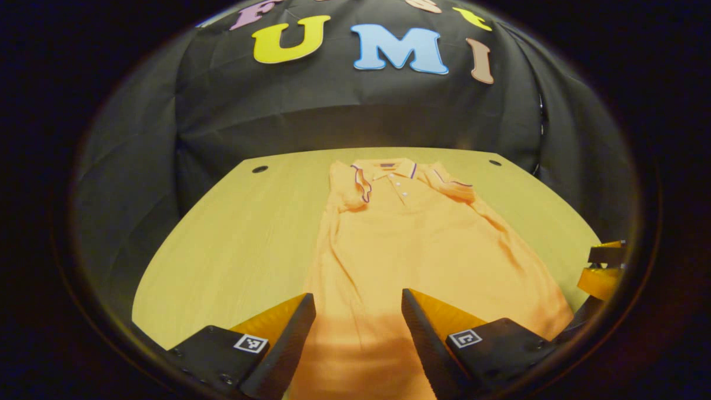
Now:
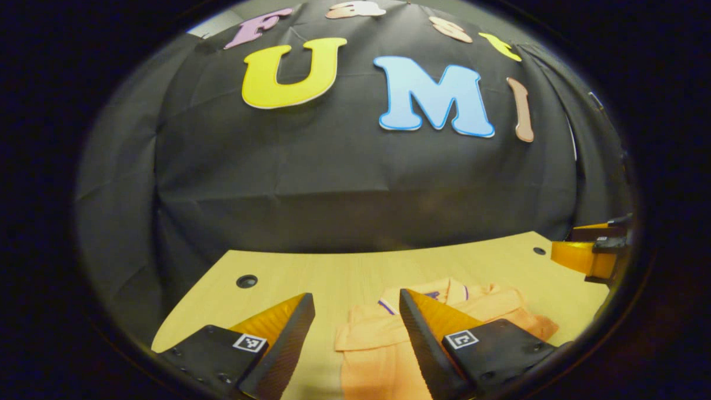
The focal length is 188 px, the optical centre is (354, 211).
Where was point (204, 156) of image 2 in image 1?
[224, 98]
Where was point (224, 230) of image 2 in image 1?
[239, 146]
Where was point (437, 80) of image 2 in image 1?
[400, 38]
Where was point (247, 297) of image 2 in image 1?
[259, 175]
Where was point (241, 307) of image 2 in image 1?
[255, 180]
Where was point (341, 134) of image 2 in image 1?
[327, 73]
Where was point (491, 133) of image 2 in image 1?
[445, 71]
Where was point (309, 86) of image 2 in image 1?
[304, 47]
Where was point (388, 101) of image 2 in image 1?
[360, 52]
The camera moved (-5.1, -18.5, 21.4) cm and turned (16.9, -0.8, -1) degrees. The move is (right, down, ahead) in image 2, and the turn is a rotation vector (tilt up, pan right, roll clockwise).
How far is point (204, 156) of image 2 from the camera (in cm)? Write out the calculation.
In image 1: (224, 98)
Lens distortion: too large to triangulate
Estimated depth ≈ 45.7 cm
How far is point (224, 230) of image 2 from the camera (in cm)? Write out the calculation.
In image 1: (239, 146)
Lens distortion: too large to triangulate
Estimated depth ≈ 53.7 cm
